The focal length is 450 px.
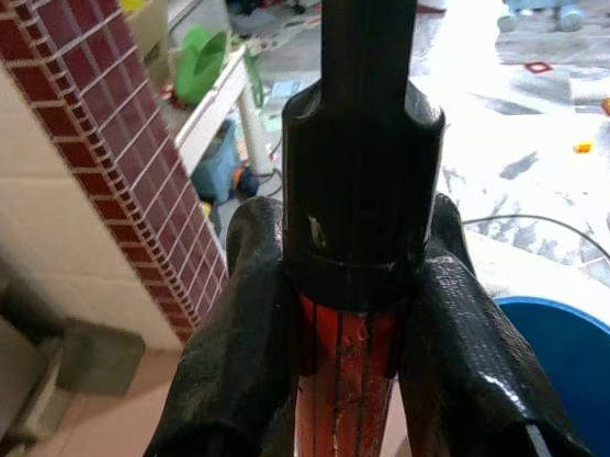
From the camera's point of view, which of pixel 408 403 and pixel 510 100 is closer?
pixel 408 403

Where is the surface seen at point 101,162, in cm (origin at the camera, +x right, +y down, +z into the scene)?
(-26.3, -8.5, 57.8)

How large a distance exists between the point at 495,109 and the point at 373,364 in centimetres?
144.6

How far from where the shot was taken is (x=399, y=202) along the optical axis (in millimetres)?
61

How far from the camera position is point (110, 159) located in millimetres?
583

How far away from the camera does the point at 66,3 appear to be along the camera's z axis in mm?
503

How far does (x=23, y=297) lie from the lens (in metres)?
0.914

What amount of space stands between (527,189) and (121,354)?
1.014 m

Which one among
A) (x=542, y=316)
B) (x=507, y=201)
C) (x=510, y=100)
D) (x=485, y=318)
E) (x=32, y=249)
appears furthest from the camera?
(x=510, y=100)

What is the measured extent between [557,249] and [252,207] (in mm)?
1045

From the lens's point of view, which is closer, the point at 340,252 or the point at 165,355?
the point at 340,252

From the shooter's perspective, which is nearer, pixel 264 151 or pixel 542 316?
pixel 542 316

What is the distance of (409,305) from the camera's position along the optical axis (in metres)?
0.072

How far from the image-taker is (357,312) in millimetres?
70

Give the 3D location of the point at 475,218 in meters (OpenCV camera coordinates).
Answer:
(0.409, -0.024, 1.067)

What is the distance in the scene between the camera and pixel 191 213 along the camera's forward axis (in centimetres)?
79.2

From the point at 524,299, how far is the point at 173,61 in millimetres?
979

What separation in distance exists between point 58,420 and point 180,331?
0.293m

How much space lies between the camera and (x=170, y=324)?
0.853 meters

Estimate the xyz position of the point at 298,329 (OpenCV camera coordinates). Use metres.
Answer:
(-0.001, 0.017, 0.078)

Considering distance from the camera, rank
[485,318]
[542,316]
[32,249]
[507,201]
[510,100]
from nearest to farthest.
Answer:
[485,318], [542,316], [32,249], [507,201], [510,100]

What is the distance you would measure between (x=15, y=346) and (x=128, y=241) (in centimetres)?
34.7

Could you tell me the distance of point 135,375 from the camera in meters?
0.913
